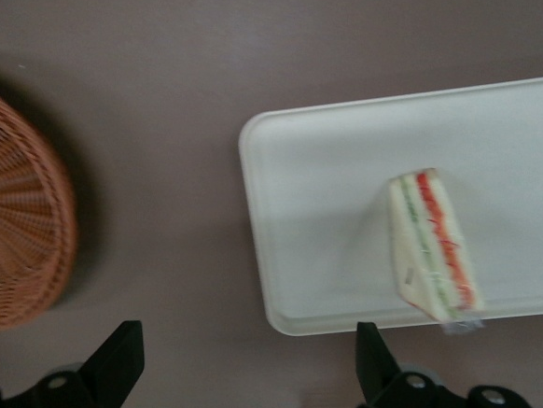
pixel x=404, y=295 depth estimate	396 mm
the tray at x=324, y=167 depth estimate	379 mm
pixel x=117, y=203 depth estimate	404 mm
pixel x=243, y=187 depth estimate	391 mm
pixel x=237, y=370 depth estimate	472 mm
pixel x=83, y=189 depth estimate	401 mm
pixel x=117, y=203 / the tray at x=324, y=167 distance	231 mm
